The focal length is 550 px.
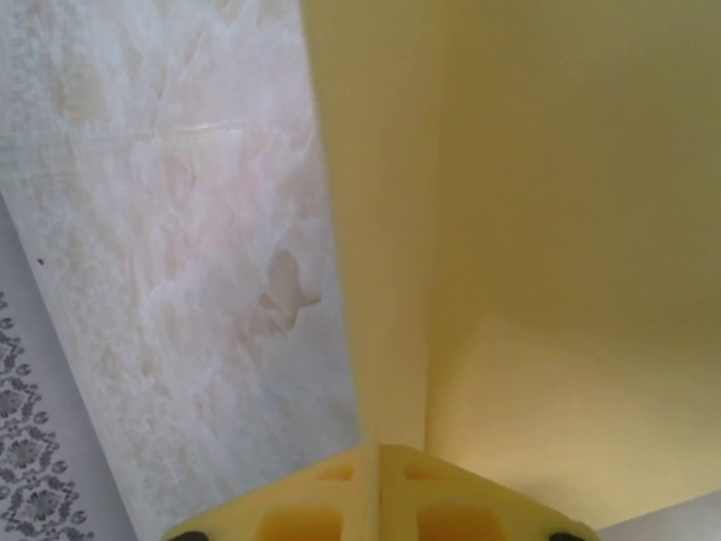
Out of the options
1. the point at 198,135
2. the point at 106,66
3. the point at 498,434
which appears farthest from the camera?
the point at 106,66

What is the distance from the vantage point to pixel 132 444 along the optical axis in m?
0.48

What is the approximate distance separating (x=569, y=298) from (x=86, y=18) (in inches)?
11.87

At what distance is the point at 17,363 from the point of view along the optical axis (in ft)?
2.04

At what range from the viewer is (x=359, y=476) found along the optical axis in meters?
0.08

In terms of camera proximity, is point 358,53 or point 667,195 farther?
point 358,53

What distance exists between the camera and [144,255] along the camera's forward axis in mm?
327

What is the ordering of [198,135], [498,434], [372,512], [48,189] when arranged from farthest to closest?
[48,189]
[198,135]
[498,434]
[372,512]

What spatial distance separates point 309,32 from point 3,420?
2.025 ft

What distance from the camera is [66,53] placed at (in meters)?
0.34

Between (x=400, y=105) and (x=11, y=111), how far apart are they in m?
0.50

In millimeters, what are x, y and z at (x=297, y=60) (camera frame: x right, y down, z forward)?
(-20, -66, 172)

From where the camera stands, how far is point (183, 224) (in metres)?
0.27

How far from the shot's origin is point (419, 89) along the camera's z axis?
0.453ft

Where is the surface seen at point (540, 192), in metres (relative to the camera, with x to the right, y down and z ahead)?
(0.040, -0.017, 0.119)

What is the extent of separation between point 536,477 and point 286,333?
11.7cm

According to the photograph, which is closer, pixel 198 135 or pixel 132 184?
pixel 198 135

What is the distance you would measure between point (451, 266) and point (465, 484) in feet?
0.25

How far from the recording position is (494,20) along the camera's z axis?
0.12 m

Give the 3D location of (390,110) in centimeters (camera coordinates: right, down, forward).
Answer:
(0.8, -4.3, 14.8)

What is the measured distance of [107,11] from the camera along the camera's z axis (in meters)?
0.28

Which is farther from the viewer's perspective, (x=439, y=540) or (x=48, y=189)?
(x=48, y=189)

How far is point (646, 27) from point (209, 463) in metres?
0.33
